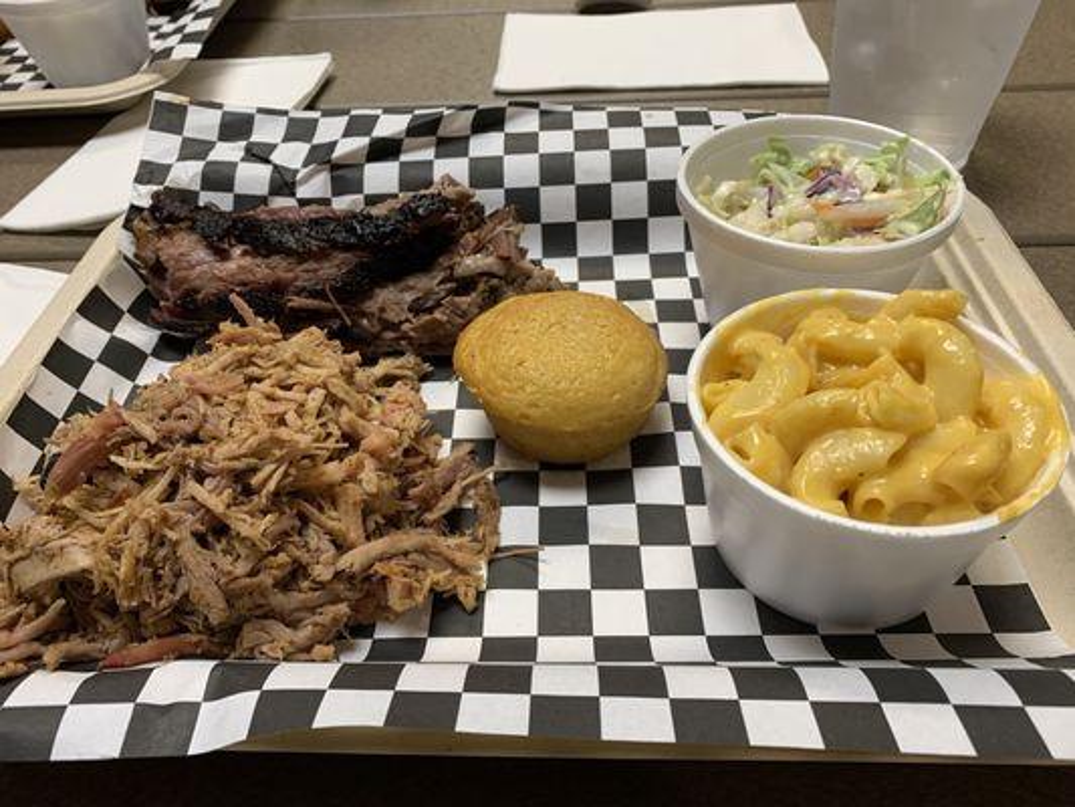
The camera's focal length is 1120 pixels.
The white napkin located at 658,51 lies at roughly 56 cm from the camera.
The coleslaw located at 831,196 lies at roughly 38 cm from the camera.
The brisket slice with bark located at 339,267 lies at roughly 40 cm from the camera.
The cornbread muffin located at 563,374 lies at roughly 35 cm from the camera.
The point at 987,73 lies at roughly 44 cm from the camera.
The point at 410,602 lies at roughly 32 cm from the camera.
